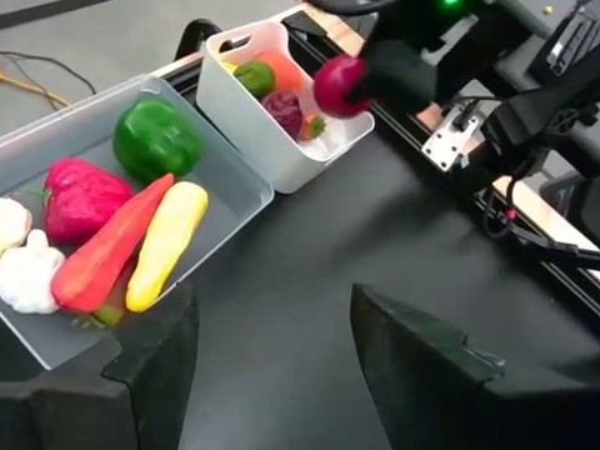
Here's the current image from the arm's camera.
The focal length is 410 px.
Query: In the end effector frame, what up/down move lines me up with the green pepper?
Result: 0.2 inches up
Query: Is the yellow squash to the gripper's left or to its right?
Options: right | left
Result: left
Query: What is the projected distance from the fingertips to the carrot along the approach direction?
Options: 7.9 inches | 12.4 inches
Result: 7.9 inches
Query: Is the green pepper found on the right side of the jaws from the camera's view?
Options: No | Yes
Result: No
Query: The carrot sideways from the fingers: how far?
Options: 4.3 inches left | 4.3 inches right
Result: 4.3 inches left
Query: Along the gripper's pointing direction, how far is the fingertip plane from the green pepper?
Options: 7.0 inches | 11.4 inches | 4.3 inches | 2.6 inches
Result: 11.4 inches
